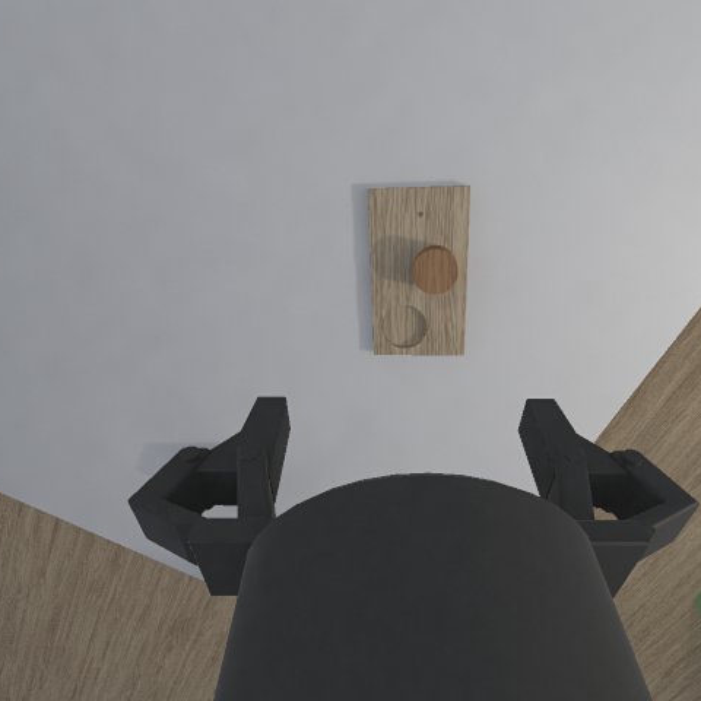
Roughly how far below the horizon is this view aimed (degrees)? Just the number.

67

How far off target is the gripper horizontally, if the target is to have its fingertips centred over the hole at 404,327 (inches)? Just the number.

2

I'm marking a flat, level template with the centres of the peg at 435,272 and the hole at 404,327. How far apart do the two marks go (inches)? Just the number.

2

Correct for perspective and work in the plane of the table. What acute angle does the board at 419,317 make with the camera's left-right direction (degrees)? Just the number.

87

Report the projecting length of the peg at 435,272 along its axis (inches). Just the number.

1

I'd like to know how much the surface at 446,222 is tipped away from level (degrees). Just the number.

0

